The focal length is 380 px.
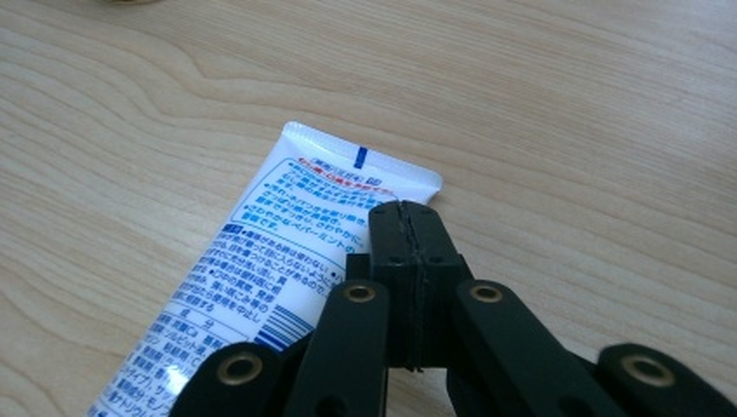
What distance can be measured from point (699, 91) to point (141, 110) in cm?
22.8

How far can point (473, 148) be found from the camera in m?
0.14

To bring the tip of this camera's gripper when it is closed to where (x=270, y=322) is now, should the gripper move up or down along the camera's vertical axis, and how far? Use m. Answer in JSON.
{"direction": "down", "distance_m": 0.020}

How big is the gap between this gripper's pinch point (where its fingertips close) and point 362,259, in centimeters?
2.7

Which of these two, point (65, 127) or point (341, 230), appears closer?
point (341, 230)

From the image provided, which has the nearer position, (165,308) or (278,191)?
(165,308)

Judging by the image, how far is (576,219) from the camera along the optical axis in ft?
0.41

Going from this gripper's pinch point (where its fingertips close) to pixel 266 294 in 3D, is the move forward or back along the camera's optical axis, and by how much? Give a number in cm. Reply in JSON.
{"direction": "back", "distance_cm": 2.1}

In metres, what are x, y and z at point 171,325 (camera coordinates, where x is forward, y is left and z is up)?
(0.087, 0.046, -0.027)

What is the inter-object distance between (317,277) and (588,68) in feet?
0.47

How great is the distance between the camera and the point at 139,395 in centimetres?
7.7

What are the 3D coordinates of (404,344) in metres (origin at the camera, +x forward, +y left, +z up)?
(0.075, -0.007, -0.027)

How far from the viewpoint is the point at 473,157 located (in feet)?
0.46

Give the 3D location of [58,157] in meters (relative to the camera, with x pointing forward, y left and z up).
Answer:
(0.149, 0.123, 0.020)

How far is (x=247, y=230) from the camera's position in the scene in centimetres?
10.4

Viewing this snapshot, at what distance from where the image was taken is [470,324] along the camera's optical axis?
0.06 m

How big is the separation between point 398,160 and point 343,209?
0.03m

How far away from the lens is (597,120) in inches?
5.69

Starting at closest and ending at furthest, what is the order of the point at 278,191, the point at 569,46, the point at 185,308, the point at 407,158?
1. the point at 185,308
2. the point at 278,191
3. the point at 407,158
4. the point at 569,46

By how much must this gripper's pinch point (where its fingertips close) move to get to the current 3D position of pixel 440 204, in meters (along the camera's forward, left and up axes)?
(0.019, -0.016, 0.008)

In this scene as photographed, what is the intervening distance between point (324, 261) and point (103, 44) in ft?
0.56

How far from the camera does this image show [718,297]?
0.367 ft

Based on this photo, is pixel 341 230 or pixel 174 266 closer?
pixel 341 230

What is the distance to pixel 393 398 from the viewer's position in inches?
4.08

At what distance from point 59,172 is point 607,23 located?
24.0cm

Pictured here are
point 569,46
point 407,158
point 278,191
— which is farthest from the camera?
point 569,46
